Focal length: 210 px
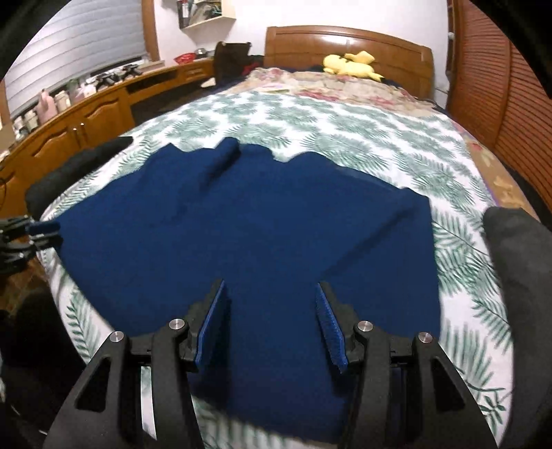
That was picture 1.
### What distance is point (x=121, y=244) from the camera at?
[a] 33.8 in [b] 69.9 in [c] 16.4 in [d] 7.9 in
[d]

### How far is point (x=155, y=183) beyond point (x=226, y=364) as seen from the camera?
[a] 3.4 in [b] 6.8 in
[b]

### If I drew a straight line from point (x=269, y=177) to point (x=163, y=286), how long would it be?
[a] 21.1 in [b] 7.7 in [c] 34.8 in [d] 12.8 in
[b]

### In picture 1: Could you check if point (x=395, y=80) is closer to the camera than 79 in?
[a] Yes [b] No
[a]

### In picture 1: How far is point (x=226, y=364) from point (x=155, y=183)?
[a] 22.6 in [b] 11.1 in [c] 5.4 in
[b]

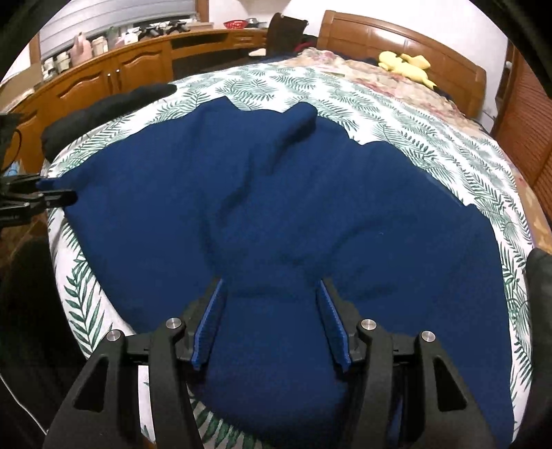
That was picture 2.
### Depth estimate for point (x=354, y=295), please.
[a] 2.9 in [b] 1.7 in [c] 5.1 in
[c]

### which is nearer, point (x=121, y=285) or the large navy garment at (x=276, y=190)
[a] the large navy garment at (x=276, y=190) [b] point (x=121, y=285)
[b]

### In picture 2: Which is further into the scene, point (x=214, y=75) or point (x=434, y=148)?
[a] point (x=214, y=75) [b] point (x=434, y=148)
[a]

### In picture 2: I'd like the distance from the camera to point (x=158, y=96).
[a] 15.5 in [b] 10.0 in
[a]

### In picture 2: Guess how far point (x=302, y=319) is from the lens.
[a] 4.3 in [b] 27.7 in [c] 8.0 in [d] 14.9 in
[a]

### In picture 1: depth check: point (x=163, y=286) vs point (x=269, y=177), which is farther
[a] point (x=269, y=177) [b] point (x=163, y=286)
[a]

